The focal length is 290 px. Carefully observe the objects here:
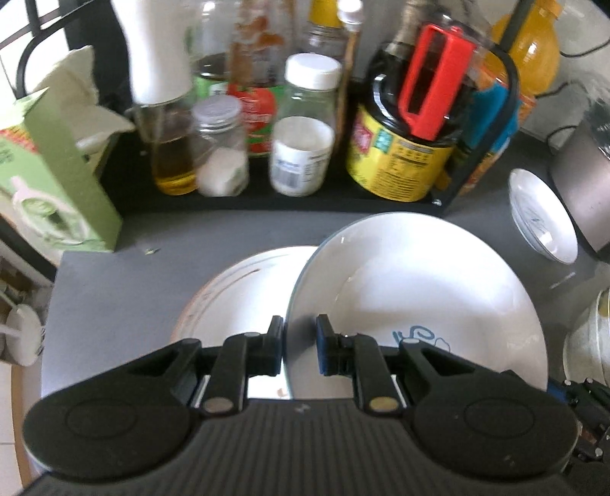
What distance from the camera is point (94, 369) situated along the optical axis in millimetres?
166

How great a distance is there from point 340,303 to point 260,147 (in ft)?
0.507

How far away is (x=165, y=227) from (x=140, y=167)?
0.087m

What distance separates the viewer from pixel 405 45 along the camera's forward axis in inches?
6.42

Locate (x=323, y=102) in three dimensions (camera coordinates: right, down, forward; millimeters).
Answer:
(15, -108, 191)

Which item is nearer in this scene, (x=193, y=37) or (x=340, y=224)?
(x=193, y=37)

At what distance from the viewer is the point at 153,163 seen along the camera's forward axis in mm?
206

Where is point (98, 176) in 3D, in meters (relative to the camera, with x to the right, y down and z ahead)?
(-0.224, -0.078, 0.243)

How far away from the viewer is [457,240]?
0.633 feet

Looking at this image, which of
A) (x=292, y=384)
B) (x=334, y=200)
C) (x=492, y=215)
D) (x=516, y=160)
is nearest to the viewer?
(x=292, y=384)

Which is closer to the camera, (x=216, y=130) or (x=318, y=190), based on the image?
(x=216, y=130)

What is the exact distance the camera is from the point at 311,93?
180mm

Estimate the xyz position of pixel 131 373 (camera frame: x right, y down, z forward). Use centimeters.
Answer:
(-5.0, 3.6, 6.5)

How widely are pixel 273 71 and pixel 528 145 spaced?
578 mm

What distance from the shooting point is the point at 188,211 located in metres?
0.250

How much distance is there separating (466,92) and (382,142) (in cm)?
8.9

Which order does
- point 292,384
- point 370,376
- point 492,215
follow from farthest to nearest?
1. point 492,215
2. point 292,384
3. point 370,376

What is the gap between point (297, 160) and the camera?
223mm

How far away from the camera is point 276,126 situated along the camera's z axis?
0.696ft

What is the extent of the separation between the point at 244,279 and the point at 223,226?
0.071 metres

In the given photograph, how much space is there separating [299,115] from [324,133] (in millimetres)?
26

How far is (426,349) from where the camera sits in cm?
8.4
